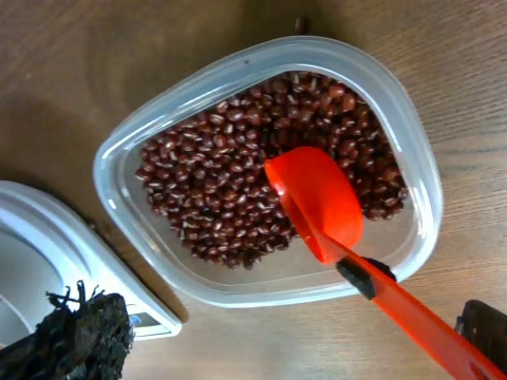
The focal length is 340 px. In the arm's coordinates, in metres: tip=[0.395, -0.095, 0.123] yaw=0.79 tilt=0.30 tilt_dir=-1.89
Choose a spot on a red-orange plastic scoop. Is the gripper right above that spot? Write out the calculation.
Red-orange plastic scoop: at (307, 179)
Spot straight below the gripper: (341, 180)
Error right in the image ≈ -0.014 m
Error up in the image ≈ 0.001 m
Image right, in the arm's axes = (cos(yaw), sin(yaw)) = (cos(0.79), sin(0.79)) = (0.704, 0.710)
Image up, in the arm's axes = (-sin(yaw), cos(yaw)) = (-0.710, 0.704)
Move = error right * image right + error up * image up = -0.014 * (0.704, 0.710) + 0.001 * (-0.710, 0.704) = (-0.011, -0.009) m
Target = tip + move = (0.395, -0.095) + (-0.011, -0.009) = (0.384, -0.104) m
Distance to move = sqrt((-0.011)^2 + (-0.009)^2) = 0.014 m
Lined up (within 0.02 m)? 0.014 < 0.02, so yes
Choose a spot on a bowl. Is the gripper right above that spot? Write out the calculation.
Bowl: at (289, 279)
Spot straight below the gripper: (341, 180)
Error right in the image ≈ -0.022 m
Error up in the image ≈ -0.060 m
Image right, in the arm's axes = (cos(yaw), sin(yaw)) = (cos(0.79), sin(0.79)) = (0.704, 0.710)
Image up, in the arm's axes = (-sin(yaw), cos(yaw)) = (-0.710, 0.704)
Move = error right * image right + error up * image up = -0.022 * (0.704, 0.710) + (-0.060) * (-0.710, 0.704) = (0.027, -0.058) m
Target = tip + move = (0.395, -0.095) + (0.027, -0.058) = (0.422, -0.153) m
Distance to move = sqrt(0.027^2 + (-0.058)^2) = 0.064 m
Lined up (within 0.02 m)? 0.064 >= 0.02, so no
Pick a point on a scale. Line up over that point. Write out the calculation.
Scale: at (7, 209)
Spot straight below the gripper: (341, 180)
Error right in the image ≈ -0.277 m
Error up in the image ≈ -0.084 m
Image right, in the arm's axes = (cos(yaw), sin(yaw)) = (cos(0.79), sin(0.79)) = (0.704, 0.710)
Image up, in the arm's axes = (-sin(yaw), cos(yaw)) = (-0.710, 0.704)
Move = error right * image right + error up * image up = -0.277 * (0.704, 0.710) + (-0.084) * (-0.710, 0.704) = (-0.135, -0.256) m
Target = tip + move = (0.395, -0.095) + (-0.135, -0.256) = (0.260, -0.351) m
Distance to move = sqrt((-0.135)^2 + (-0.256)^2) = 0.289 m
Lined up before moving (within 0.02 m)? 0.289 >= 0.02, so no
